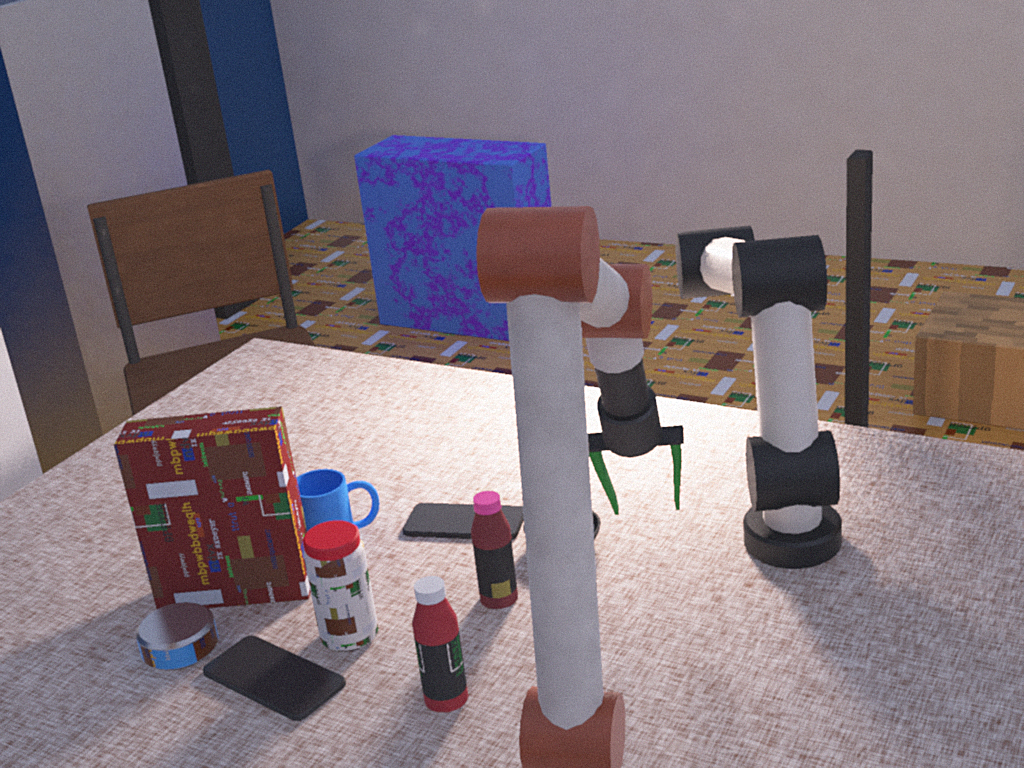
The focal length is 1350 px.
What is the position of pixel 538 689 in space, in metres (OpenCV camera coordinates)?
(0.022, 0.252, 1.111)

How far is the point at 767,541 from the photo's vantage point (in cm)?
150.7

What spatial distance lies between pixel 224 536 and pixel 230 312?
3189mm

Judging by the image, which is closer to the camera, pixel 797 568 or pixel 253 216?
pixel 797 568

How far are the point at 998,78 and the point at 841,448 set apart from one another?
9.080 ft

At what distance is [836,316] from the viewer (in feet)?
13.528

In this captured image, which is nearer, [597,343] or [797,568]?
[597,343]

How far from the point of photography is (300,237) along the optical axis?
5.303 m

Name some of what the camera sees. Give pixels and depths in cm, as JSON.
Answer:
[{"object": "bottle", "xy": [493, 552], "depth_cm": 146.6}, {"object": "phone", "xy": [274, 677], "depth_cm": 141.5}]

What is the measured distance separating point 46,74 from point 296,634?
2139mm

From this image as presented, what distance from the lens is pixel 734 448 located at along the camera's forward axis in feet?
5.805

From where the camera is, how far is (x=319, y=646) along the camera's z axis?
1470 millimetres

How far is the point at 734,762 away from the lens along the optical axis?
1245 mm

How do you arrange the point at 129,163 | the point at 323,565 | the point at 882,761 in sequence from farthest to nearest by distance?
the point at 129,163 > the point at 323,565 > the point at 882,761

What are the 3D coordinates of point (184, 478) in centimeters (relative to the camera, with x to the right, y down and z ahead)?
(-36.0, 10.4, 148.1)

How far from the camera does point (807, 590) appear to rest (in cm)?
147.3

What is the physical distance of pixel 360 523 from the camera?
1.645 meters

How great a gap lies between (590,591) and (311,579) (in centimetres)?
45.1
